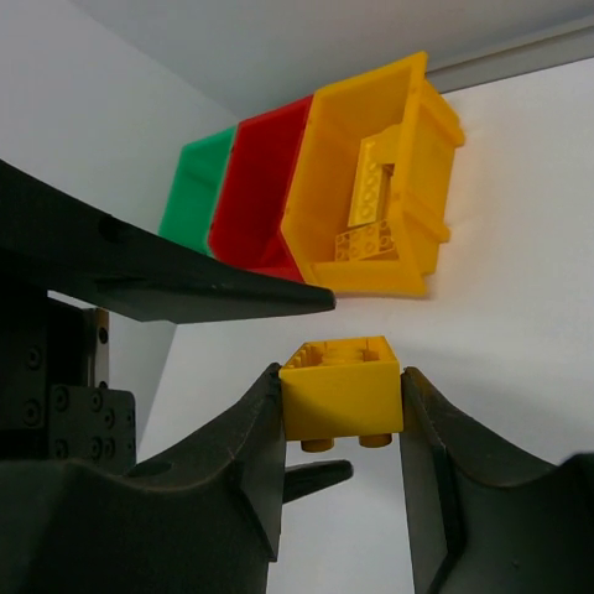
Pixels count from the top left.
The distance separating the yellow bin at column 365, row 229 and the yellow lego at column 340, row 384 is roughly 31.3 cm.
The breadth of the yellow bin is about 13.0 cm.
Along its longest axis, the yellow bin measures 18.4 cm.
